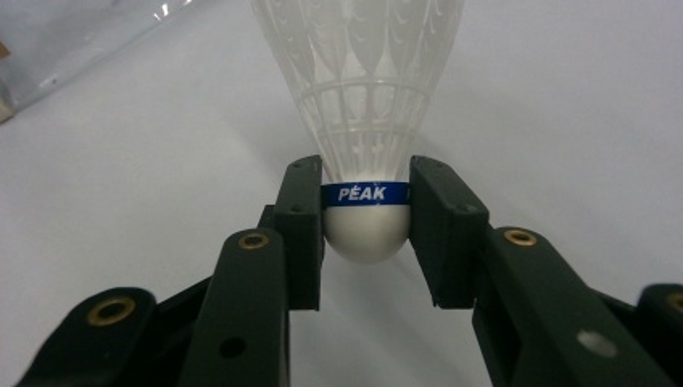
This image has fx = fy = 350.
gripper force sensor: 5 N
Give an estimate of the distance between the spot at pixel (525, 186) and the shuttlecock at (363, 121).
Answer:
I'd say 8.4cm.
What's the length of the vector from the spot at pixel (596, 118) to the spot at pixel (321, 137)?
Answer:
Best guess: 12.9cm.
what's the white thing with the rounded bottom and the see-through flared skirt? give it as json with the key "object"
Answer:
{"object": "shuttlecock"}
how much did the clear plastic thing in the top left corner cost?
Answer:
can't tell from a photo
What's the distance to the spot at pixel (321, 137) from the camera position?
Answer:
10.3cm or so.
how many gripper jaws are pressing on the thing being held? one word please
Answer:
two
How far do you reckon the spot at pixel (21, 224) is from the spot at pixel (461, 336)?
Answer:
Straight line: 19.1cm.
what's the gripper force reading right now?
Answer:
it's 5 N
